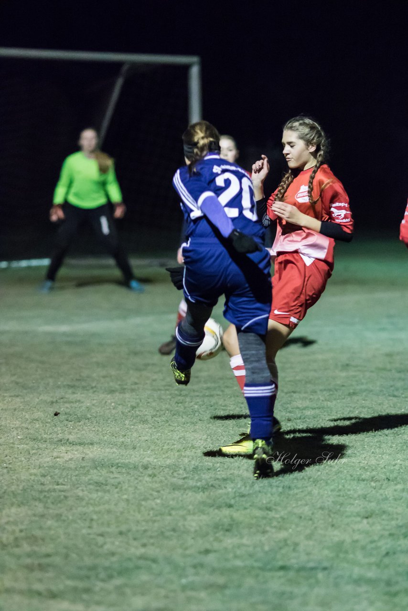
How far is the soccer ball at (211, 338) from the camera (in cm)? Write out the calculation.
Endpoints: (213, 319), (201, 360)
Physical size ≈ 26.0 cm
Apparent size = √((213 − 201)² + (360 − 319)²) = 43 px
Focal length ≈ 1700 px
Depth = focal length × physical size ÷ apparent size = 1700 × 26.0 ÷ 43 = 1027.9 cm
